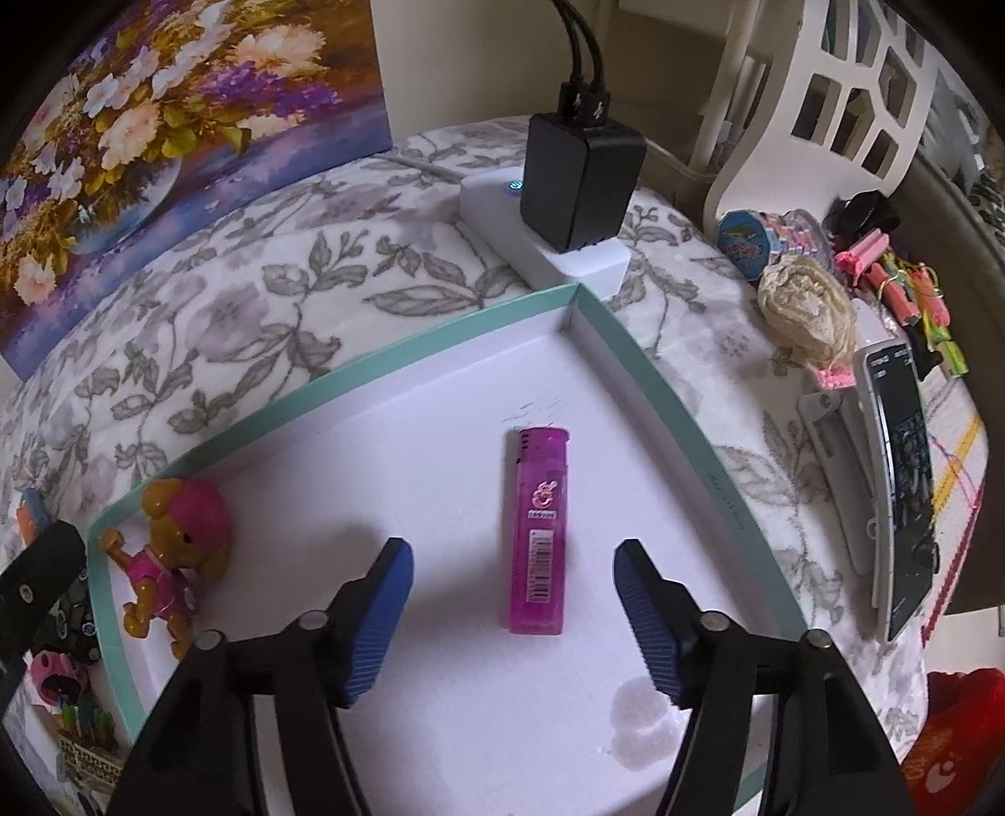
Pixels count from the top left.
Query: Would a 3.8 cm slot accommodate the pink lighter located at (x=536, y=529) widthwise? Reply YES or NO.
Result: YES
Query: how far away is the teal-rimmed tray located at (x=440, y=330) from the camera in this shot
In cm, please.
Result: About 15.2 cm.
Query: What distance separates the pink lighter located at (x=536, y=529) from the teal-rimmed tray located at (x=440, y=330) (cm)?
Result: approx 8.7 cm
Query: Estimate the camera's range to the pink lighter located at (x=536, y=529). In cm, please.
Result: It's roughly 13.8 cm from the lens.
